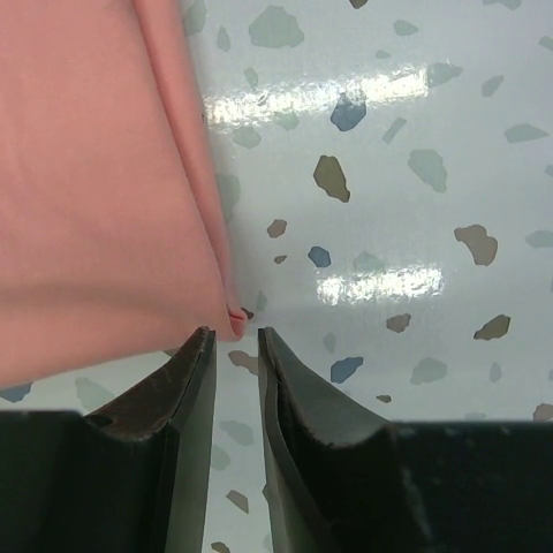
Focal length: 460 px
Tell me whether the jaws would still fall short of the salmon-pink cloth t-shirt located at (44, 239) once pushed 8 centimetres along their axis.
no
What is the lateral distance, with direction, from the gripper tips to the salmon-pink cloth t-shirt located at (44, 239)? No need to be exact. Use a full sentence.
The lateral move that lines the hand up with the salmon-pink cloth t-shirt located at (44, 239) is 7 centimetres to the left.
